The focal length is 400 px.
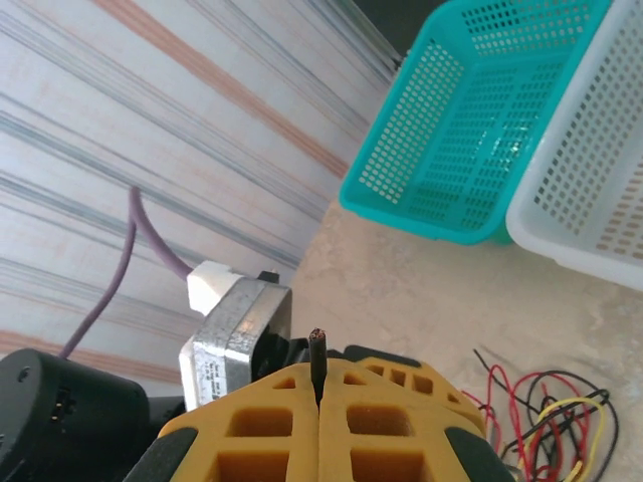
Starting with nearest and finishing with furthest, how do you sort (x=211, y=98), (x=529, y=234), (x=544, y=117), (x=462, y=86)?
(x=529, y=234) → (x=544, y=117) → (x=462, y=86) → (x=211, y=98)

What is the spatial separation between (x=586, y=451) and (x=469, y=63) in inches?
21.39

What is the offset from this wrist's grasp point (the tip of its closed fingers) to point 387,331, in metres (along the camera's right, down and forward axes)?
(0.096, 0.098, 0.466)

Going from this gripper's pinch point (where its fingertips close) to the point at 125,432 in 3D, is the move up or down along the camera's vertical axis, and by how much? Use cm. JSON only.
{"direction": "down", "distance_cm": 5.7}

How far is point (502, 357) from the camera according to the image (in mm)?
434

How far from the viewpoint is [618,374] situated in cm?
35.6

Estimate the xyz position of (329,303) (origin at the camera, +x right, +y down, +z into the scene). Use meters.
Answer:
(0.017, 0.110, 0.670)

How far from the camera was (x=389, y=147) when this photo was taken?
599mm

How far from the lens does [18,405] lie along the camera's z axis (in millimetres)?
160

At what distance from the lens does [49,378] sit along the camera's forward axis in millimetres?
167

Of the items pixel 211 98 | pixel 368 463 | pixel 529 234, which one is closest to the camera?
pixel 368 463

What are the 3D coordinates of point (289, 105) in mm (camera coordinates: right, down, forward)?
(-56, -254, 758)

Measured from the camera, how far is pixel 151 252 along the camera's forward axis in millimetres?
681

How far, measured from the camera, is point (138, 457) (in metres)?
0.19

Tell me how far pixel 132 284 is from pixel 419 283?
1.565 ft

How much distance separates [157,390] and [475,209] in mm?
649

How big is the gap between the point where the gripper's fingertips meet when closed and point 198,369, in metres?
0.07

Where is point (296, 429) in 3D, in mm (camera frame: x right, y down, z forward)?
(-4, 31, 64)

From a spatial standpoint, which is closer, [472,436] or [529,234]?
[472,436]

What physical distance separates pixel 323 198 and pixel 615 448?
2.058ft

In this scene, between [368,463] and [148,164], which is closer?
[368,463]

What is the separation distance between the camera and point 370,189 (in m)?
0.59

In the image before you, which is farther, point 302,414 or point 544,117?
point 544,117

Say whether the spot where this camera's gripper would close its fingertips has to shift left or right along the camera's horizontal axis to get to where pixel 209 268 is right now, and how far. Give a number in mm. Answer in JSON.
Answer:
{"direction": "left", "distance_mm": 51}

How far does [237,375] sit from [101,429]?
0.276ft

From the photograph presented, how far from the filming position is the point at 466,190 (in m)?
0.55

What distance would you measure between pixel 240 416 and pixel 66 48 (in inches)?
26.10
